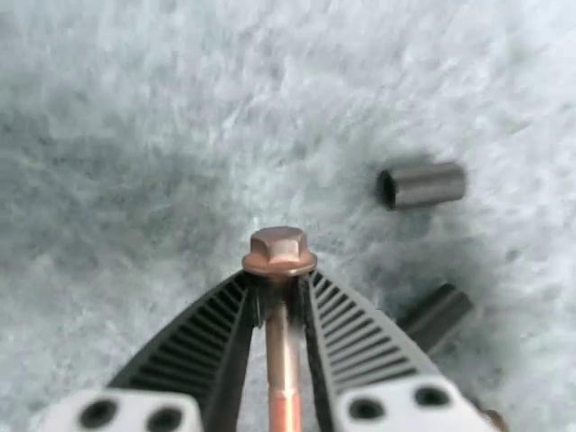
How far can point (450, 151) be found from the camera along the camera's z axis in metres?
0.180

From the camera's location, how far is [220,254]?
6.13 inches

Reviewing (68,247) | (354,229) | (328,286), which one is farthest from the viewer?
(354,229)

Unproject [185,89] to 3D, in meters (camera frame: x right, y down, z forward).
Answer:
(-0.040, -0.049, 0.159)

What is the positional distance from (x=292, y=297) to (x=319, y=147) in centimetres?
7.6

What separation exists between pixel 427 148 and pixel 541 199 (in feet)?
0.196

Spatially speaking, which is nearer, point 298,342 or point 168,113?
point 298,342

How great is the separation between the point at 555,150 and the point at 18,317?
0.763ft

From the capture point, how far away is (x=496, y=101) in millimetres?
186

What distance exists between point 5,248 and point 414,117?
16.6 cm

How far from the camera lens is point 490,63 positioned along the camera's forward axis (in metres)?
0.187

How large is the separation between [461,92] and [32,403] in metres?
0.208

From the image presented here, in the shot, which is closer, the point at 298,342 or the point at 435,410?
the point at 435,410

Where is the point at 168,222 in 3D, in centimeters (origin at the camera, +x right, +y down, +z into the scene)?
(-4.5, 0.3, 15.3)

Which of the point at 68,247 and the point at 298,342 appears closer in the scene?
the point at 298,342

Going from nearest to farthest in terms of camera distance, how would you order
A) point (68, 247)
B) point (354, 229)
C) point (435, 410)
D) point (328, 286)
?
point (435, 410) → point (328, 286) → point (68, 247) → point (354, 229)

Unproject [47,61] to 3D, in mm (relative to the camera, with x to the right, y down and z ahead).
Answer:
(-88, -56, 150)

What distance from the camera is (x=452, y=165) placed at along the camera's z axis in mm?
165

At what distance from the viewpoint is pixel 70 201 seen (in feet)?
0.482

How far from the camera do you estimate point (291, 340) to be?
0.113 metres

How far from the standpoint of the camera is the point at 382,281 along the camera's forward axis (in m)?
0.168

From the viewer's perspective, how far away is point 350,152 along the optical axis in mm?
170

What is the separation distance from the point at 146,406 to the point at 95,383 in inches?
3.36
